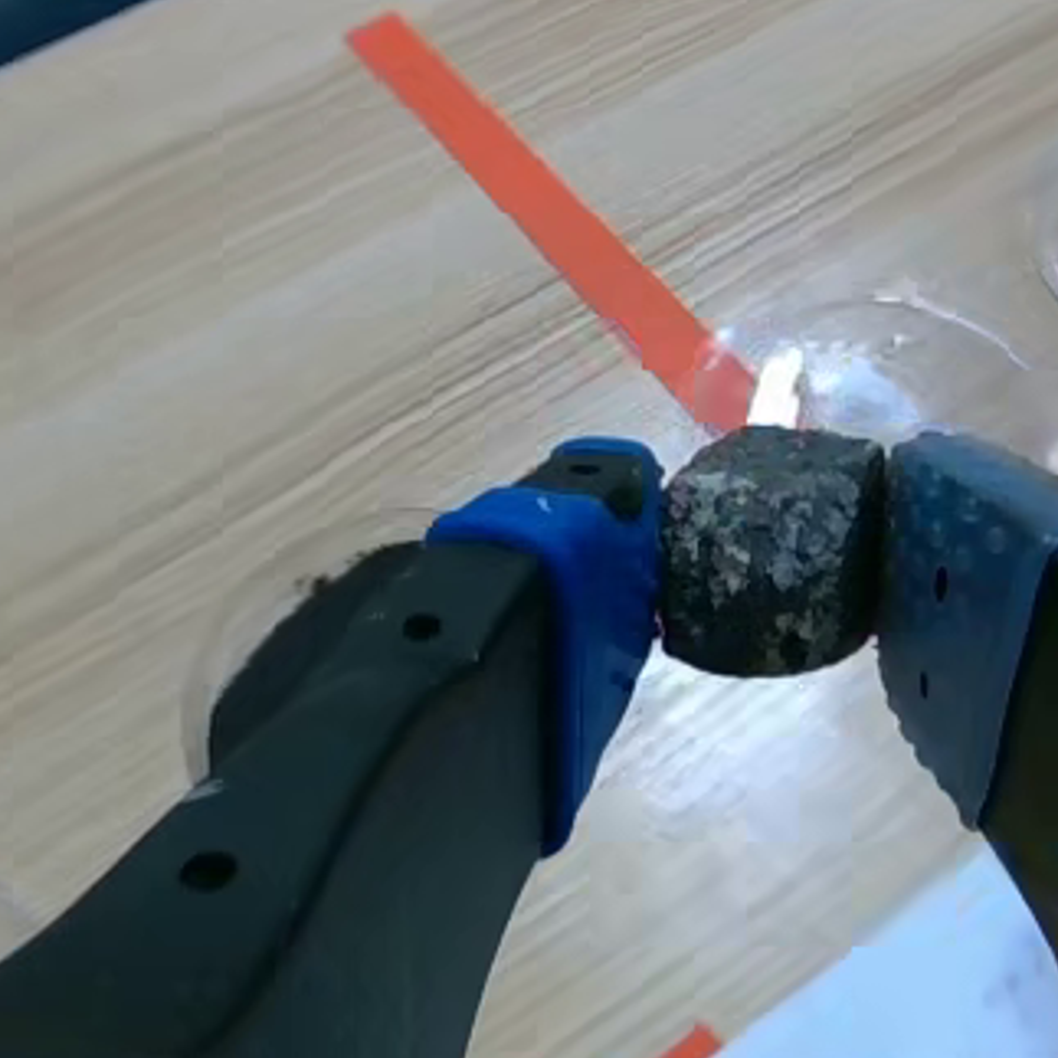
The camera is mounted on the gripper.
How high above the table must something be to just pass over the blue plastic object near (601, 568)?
0.164 m.

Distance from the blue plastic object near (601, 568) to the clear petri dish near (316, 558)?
0.205 m.

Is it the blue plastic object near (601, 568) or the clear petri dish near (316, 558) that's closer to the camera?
The blue plastic object.

